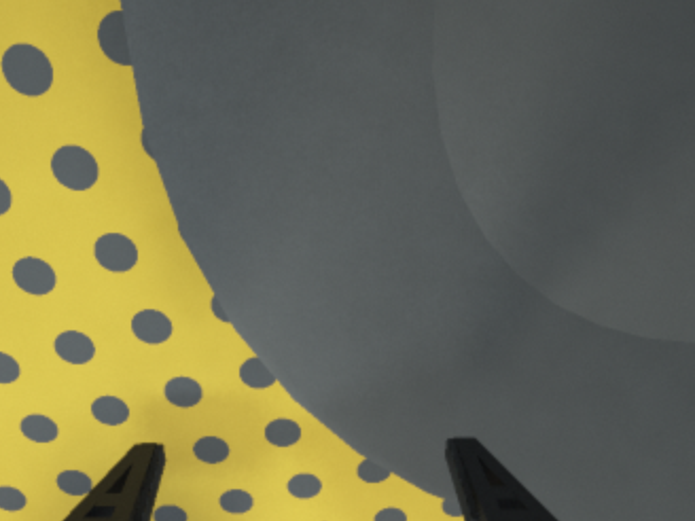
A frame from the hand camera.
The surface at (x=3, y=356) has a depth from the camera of 14.5 centimetres.
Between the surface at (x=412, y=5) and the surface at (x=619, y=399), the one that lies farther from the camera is the surface at (x=619, y=399).
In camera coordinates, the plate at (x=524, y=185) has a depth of 13.2 centimetres.
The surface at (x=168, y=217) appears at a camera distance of 13.4 centimetres.
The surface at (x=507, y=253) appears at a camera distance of 13.9 centimetres.
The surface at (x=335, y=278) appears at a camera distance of 12.9 centimetres.
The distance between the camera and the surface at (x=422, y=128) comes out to 12.5 centimetres.
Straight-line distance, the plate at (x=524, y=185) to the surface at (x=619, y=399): 5.9 centimetres.
